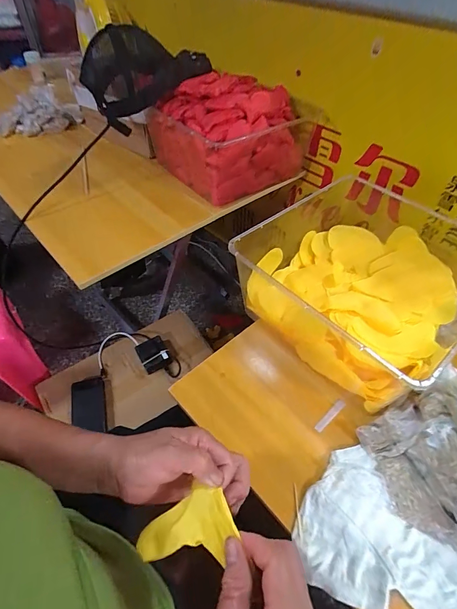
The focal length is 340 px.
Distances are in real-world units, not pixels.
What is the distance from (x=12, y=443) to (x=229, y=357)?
11.37 inches

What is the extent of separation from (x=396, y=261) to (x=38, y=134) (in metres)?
0.97

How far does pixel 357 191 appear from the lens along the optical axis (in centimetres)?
77.2

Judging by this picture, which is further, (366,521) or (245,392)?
(245,392)

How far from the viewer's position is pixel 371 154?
2.357 feet

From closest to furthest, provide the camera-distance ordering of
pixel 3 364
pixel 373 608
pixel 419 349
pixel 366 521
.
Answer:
pixel 373 608
pixel 366 521
pixel 419 349
pixel 3 364

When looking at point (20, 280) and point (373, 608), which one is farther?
point (20, 280)

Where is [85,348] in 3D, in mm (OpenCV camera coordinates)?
(-475, 146, 1112)

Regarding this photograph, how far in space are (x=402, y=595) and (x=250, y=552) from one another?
219mm

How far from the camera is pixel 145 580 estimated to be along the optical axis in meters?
0.35

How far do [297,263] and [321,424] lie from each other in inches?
11.43

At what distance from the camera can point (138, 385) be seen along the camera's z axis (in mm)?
845

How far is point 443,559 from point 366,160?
70.1cm

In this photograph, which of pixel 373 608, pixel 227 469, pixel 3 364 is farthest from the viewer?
pixel 3 364

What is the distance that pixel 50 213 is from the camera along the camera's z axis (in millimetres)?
678

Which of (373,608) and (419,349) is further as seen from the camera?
(419,349)

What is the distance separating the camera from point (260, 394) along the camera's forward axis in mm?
483

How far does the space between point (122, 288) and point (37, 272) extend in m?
0.32

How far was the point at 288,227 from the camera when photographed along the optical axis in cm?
107.9

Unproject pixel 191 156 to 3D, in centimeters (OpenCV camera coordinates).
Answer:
(-7.7, -30.4, 68.7)

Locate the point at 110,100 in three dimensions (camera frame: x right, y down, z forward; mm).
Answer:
(-250, -433, 711)

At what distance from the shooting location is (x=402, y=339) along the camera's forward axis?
493 millimetres

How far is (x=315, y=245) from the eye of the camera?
62.5cm
